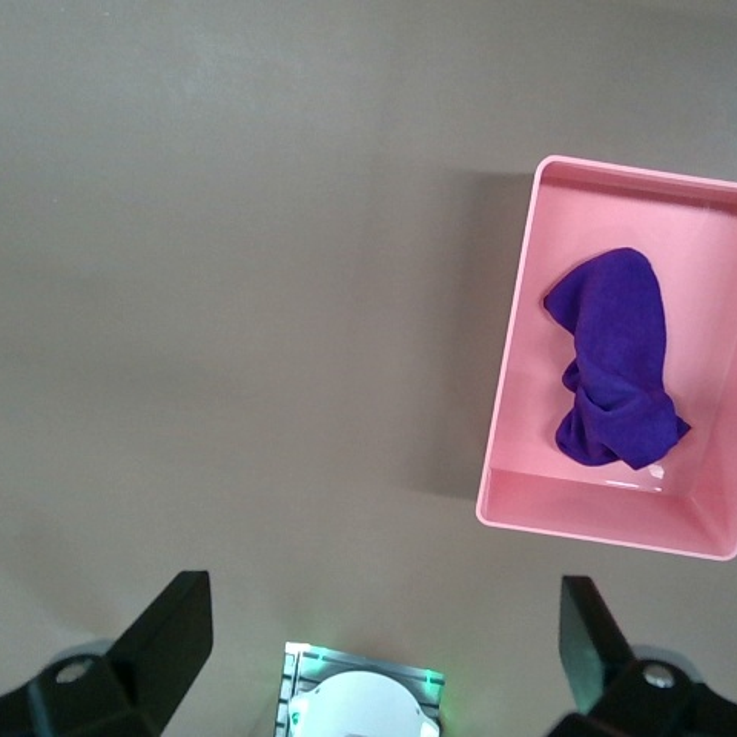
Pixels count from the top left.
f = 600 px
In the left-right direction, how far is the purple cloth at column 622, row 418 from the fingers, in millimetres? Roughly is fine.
right 190 mm
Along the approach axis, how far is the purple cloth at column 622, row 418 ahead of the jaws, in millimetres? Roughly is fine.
377 mm
